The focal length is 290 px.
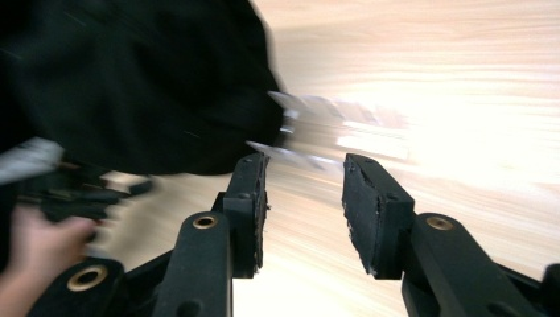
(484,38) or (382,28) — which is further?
(382,28)

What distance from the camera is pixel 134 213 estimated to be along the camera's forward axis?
473 millimetres

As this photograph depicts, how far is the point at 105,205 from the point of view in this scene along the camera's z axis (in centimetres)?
34.4

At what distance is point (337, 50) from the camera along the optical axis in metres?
0.395

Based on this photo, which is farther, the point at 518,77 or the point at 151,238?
the point at 151,238

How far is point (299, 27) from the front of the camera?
0.446 m

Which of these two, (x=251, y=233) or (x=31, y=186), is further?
(x=31, y=186)

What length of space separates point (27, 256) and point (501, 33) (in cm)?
57.6

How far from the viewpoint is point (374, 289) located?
0.892 ft

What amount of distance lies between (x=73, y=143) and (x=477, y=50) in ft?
1.281

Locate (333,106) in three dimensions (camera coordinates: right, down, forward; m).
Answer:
(0.060, -0.058, 0.321)

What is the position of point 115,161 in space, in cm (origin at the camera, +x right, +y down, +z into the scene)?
(-13.1, 0.3, 22.9)

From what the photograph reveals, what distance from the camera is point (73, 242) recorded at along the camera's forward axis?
0.345m

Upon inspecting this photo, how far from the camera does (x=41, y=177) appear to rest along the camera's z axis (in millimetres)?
325

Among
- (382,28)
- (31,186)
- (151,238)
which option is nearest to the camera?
(31,186)

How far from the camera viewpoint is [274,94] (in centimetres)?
29.7

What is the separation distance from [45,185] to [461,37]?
0.503 meters

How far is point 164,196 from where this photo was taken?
1.491 feet

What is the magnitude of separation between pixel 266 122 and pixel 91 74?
156mm

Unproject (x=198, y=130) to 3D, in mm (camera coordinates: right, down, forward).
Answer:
(-68, -24, 242)

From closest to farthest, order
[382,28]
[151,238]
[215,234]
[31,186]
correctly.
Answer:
1. [215,234]
2. [31,186]
3. [382,28]
4. [151,238]

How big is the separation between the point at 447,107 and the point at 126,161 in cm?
31.2

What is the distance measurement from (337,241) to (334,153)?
0.100 metres
